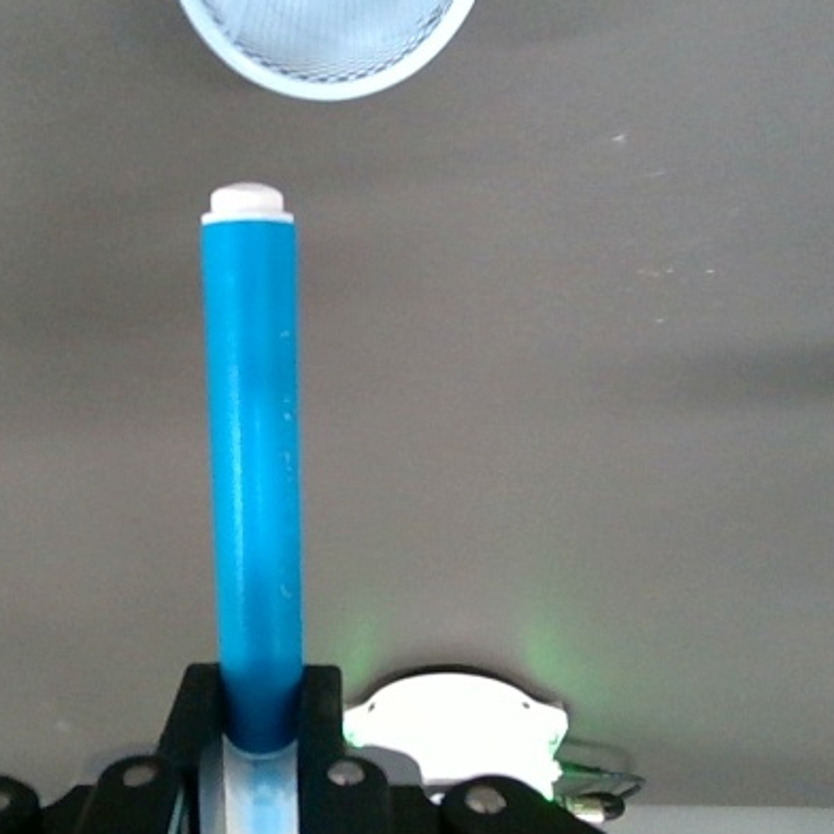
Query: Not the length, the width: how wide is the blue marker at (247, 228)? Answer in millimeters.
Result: 15 mm
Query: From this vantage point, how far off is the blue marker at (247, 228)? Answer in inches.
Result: 5.2 in
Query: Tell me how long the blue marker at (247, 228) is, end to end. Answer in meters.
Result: 0.099 m
